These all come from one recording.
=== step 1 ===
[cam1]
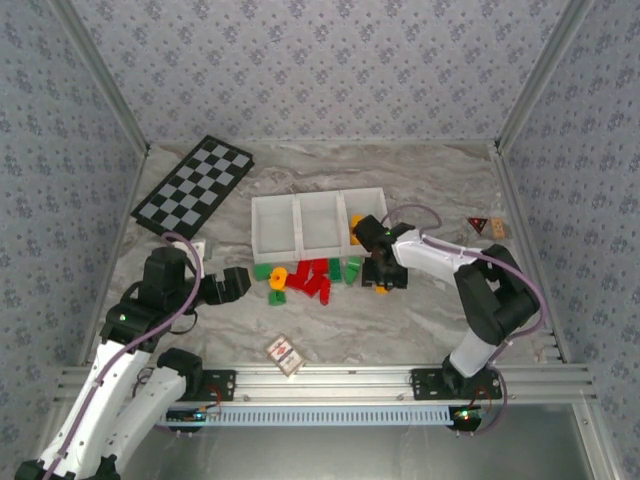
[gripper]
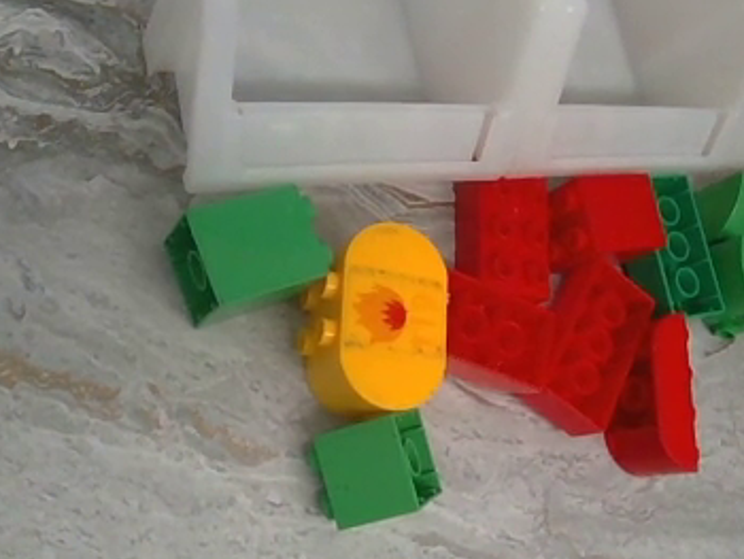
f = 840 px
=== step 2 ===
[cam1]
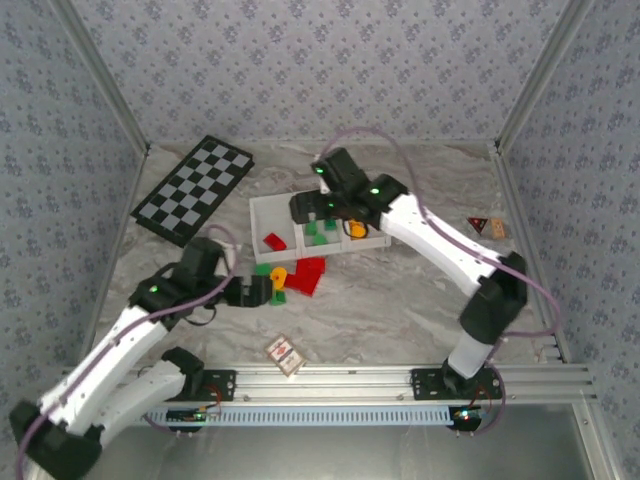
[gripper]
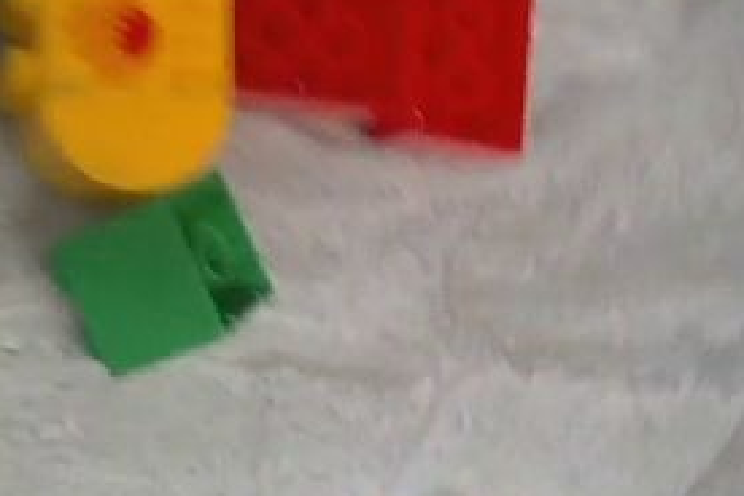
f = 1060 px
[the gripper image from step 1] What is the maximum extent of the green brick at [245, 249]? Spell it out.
five centimetres
